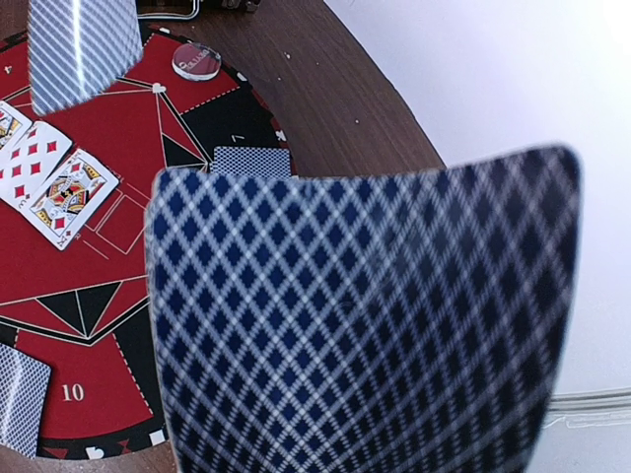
I'd like to know the distance between the spot at (569, 336) and the spot at (393, 155). Measure in cm. A rough figure will do. -> 44
Okay, how far behind the spot at (275, 143) does the spot at (469, 89) sit? Measure in cm. A rough figure will do. -> 8
does the spot at (94, 216) sit closer to the lens than the spot at (315, 112) does -> yes
Need the closer of the spot at (107, 163) and the spot at (569, 336) to the camera. -> spot at (107, 163)
Is the spot at (393, 155) more distant from the camera than 32 cm? -> yes
For the log: distance between the spot at (469, 89) and the spot at (315, 112)? Measure in cm. A rough figure will do. -> 24
How much is the distance from the spot at (94, 216) to the spot at (275, 143)? Measure in cm. A rough figure will do. -> 21
